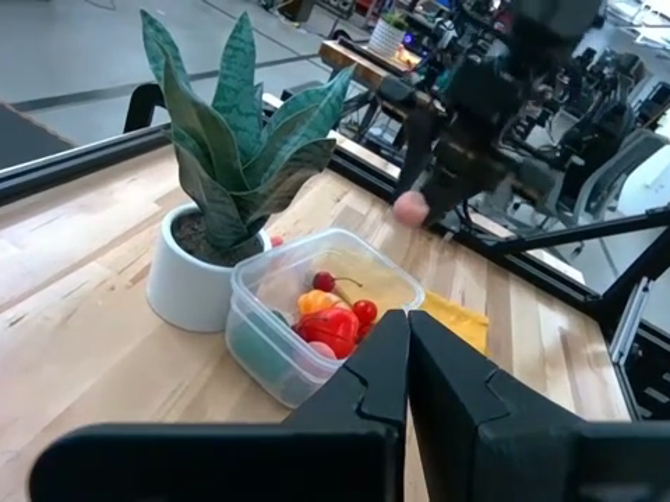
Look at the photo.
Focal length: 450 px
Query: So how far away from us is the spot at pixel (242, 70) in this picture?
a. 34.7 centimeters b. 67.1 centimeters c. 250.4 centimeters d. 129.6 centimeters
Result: a
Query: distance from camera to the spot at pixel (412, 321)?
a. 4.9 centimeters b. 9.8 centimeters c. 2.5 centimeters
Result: b
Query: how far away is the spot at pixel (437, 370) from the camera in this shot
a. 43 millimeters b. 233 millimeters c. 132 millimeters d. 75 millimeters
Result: d
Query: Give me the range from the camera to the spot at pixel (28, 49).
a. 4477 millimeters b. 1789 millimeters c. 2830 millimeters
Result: c
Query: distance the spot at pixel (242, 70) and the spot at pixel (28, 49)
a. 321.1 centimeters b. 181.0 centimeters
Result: a
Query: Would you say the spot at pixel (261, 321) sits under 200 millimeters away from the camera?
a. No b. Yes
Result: a
